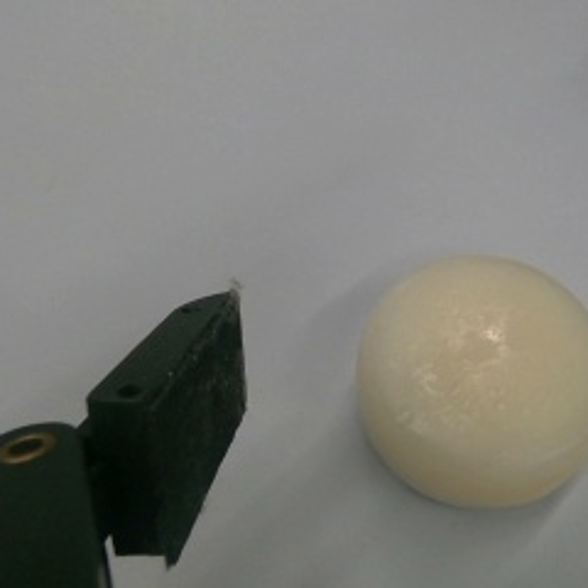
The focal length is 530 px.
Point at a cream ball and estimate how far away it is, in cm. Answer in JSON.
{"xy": [483, 378], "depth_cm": 12.5}
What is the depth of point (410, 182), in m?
0.209
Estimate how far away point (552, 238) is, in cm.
19.7
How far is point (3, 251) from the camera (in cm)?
18.2
